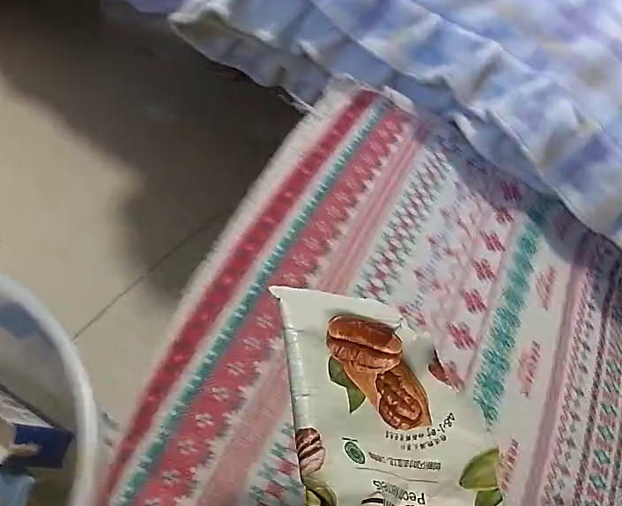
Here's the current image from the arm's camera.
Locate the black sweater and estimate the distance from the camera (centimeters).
Black sweater not found
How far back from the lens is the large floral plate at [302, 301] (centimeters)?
Not found
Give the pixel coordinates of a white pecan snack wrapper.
[395, 462]
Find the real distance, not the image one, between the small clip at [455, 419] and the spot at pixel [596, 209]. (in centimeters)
Small clip not found
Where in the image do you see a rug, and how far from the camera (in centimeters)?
[403, 215], 33.3 centimetres
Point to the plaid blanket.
[474, 21]
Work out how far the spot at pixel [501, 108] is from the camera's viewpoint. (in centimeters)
34.3
